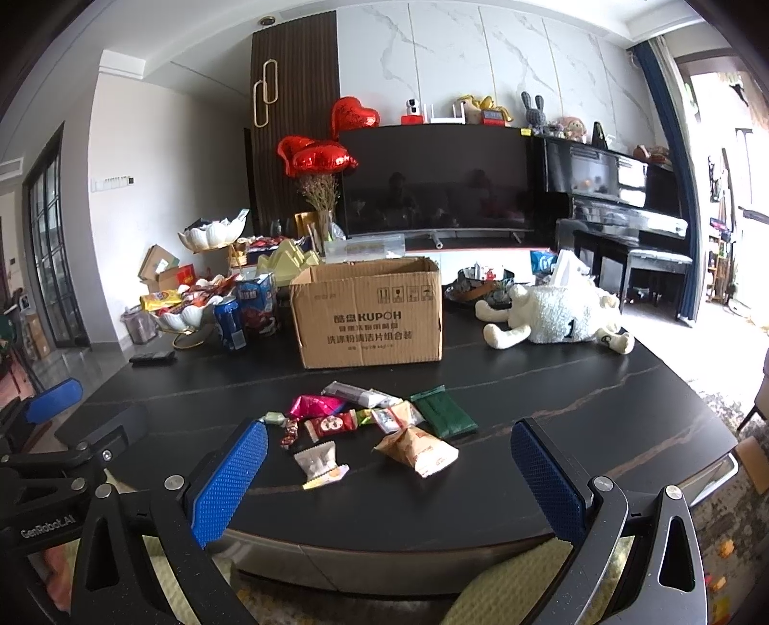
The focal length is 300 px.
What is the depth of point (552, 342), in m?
0.506
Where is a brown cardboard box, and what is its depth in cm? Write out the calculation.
Location: (364, 313)
Edge pixels: (294, 318), (441, 307)
Size in pixels = √((441 - 294)² + (318 - 307)²) = 147 px
Real size ≈ 23.0 cm
Depth = focal length × real size / size in pixels = 300 × 23.0 / 147 = 46.9 cm
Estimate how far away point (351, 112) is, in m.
1.440
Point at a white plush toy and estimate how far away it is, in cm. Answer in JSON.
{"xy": [580, 311], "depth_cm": 47.5}
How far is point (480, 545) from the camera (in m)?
0.203
